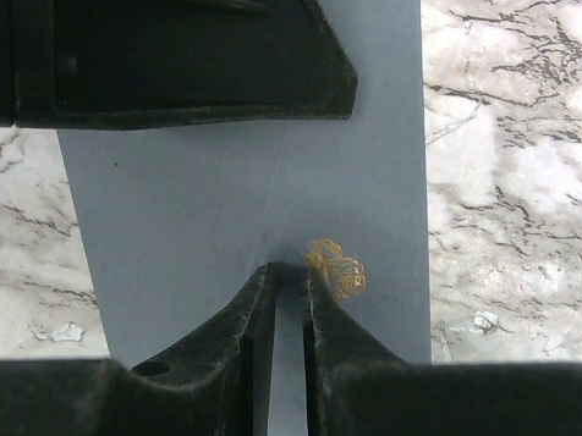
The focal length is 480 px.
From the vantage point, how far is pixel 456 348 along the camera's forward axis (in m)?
0.154

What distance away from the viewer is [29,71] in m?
0.071

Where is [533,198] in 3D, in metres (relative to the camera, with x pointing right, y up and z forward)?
(0.071, 0.006, 0.137)

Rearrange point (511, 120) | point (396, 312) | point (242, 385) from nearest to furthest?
1. point (242, 385)
2. point (511, 120)
3. point (396, 312)

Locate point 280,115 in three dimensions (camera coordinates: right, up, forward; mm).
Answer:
(-2, 25, 116)

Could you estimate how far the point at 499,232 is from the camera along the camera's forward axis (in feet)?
0.464

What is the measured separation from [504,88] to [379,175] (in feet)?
0.137

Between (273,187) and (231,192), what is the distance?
0.013 m

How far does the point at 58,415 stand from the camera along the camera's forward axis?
0.107 feet

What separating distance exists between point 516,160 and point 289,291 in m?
0.079

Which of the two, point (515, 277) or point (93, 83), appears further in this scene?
point (515, 277)

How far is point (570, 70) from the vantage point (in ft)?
0.413

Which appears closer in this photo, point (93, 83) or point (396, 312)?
point (93, 83)

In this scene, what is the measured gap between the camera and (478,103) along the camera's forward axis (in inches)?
5.18

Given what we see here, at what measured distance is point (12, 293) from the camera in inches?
6.71

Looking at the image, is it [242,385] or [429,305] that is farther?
[429,305]

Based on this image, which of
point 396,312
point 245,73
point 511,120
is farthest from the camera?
point 396,312

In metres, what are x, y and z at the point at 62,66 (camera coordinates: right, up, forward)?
(-0.038, 0.025, 0.081)

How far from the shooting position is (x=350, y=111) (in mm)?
129

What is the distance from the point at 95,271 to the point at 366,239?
0.091 meters

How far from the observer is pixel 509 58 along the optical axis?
0.417 ft

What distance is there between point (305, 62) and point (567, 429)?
0.099m

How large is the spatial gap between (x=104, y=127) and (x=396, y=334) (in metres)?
0.112
